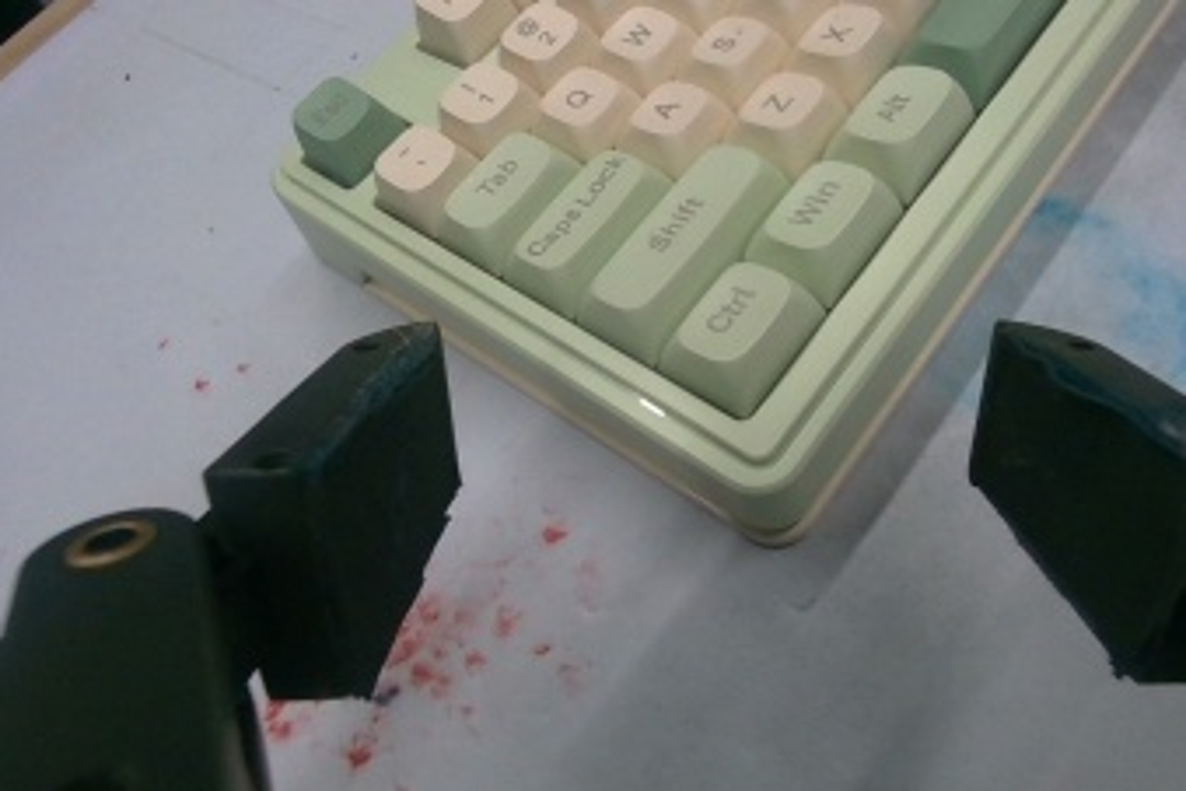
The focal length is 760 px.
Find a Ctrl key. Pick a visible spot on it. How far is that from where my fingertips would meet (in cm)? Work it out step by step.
Where the fingertips would meet: pixel (709, 387), depth ≈ 10.8 cm
Ctrl key: pixel (753, 320), depth ≈ 11.6 cm
Forward = object depth - fingertip depth = 11.6 - 10.8 = 0.8 cm
Right of the fingertips ≈ 0.7 cm
Down from the fingertips ≈ -1.1 cm
Distance = √(forward² + right² + down²) = √(0.8² + 0.7² + (-1.1)²) = 1.5 cm
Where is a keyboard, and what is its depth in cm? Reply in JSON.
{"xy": [694, 197], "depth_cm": 13.0}
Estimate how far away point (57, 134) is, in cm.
27.2
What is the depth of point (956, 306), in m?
0.14
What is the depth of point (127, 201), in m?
0.24
